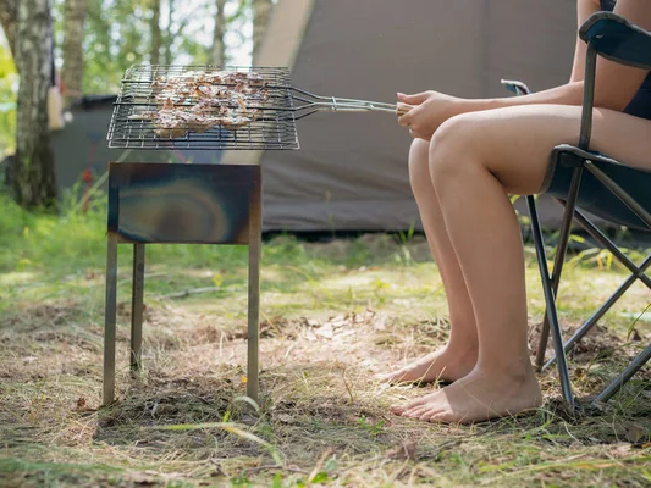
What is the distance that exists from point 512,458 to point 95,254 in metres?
3.57

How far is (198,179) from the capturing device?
1.79 m

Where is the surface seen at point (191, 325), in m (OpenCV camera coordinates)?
(-0.50, 0.30, 2.85)

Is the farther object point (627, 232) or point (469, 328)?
point (627, 232)

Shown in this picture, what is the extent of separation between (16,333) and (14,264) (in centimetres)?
182

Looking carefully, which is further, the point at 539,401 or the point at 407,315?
the point at 407,315

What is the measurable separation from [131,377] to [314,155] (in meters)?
2.98

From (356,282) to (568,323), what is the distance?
4.26 ft

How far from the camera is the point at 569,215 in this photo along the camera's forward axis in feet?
5.54

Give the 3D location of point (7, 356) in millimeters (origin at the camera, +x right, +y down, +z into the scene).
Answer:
(-992, 353, 2373)

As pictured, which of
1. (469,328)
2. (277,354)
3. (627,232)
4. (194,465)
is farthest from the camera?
(627,232)

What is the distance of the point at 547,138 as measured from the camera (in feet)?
5.38

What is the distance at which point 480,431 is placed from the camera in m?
1.69

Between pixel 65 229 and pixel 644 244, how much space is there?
12.1 ft

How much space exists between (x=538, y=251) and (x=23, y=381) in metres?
1.43

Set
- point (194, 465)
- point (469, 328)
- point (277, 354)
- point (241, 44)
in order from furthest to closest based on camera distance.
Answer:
point (241, 44) > point (277, 354) > point (469, 328) > point (194, 465)

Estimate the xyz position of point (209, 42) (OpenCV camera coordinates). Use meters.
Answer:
(-3.80, -6.61, 24.90)

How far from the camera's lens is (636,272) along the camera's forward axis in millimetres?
2005

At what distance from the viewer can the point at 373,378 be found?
84.1 inches

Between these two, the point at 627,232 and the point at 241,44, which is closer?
the point at 627,232

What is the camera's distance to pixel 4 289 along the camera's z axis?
3.50m

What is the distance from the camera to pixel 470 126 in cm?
167

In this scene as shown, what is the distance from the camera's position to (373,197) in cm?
492
